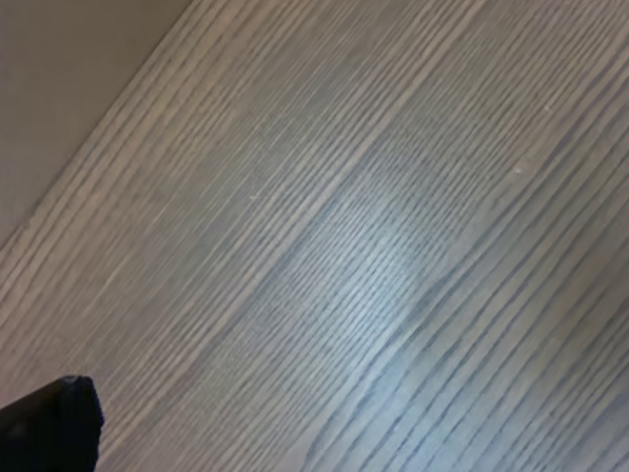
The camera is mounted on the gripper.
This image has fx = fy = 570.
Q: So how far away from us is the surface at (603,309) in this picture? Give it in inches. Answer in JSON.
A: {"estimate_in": 12.2}
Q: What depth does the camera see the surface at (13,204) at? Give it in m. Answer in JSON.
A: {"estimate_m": 0.405}
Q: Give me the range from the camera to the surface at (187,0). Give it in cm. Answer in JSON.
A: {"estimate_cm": 39.0}
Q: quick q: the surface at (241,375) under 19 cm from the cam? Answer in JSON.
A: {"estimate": false}
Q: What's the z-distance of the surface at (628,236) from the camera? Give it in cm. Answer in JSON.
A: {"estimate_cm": 30.9}
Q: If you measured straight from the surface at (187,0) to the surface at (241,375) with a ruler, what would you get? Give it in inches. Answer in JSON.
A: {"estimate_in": 10.1}
